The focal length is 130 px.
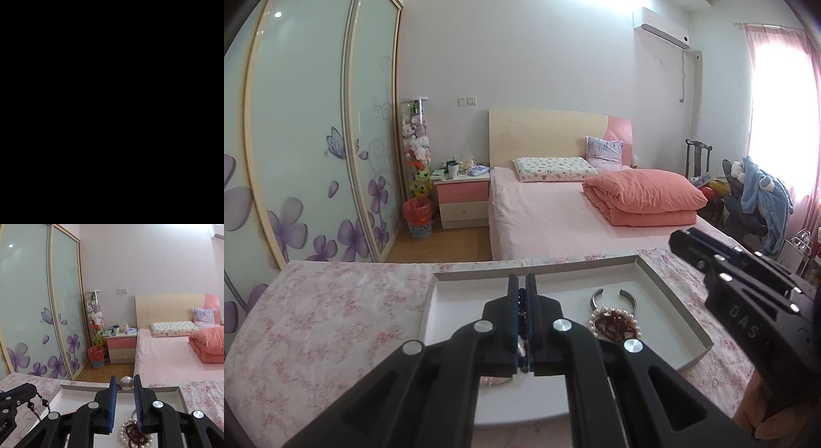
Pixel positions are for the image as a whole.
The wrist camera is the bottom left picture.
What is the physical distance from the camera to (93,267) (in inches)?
82.00

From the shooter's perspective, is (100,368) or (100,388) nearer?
(100,388)

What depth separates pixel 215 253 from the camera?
1479 millimetres

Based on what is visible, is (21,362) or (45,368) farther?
(45,368)

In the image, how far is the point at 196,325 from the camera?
1.660 meters

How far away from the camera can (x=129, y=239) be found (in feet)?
5.971

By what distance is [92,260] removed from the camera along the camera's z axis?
2.050 metres

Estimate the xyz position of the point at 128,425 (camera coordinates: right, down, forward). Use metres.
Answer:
(0.028, 0.174, 0.216)

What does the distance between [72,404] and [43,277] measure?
1.463m

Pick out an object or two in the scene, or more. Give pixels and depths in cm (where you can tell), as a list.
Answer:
- round pearl-like bead [126,383]: 11.4 cm
- dark beaded strand [46,402]

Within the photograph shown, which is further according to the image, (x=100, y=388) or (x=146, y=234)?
(x=146, y=234)

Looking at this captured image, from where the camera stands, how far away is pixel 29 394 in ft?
0.432

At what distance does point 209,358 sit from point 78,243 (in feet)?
8.652

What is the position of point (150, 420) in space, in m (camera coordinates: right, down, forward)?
(0.021, 0.048, 0.061)

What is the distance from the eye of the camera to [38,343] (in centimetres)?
122.6

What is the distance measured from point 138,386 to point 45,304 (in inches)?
60.09

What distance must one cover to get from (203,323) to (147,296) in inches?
38.70

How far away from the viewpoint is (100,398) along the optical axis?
8.5 cm
